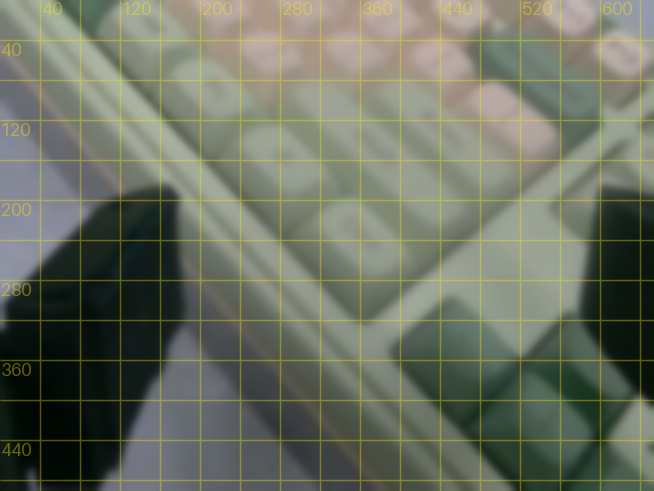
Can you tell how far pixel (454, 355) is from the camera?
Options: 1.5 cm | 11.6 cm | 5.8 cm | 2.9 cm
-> 11.6 cm
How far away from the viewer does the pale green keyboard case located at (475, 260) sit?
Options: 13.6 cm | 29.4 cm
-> 13.6 cm
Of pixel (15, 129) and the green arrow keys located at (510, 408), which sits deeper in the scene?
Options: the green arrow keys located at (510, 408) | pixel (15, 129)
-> pixel (15, 129)
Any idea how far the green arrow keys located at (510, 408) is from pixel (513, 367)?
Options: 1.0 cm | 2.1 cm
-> 1.0 cm
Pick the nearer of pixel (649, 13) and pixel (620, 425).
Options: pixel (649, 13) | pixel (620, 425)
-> pixel (620, 425)
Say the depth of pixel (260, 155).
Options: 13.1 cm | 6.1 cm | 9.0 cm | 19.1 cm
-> 13.1 cm
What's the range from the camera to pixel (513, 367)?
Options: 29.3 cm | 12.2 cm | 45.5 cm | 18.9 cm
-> 12.2 cm
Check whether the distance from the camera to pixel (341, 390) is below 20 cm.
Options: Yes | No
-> Yes
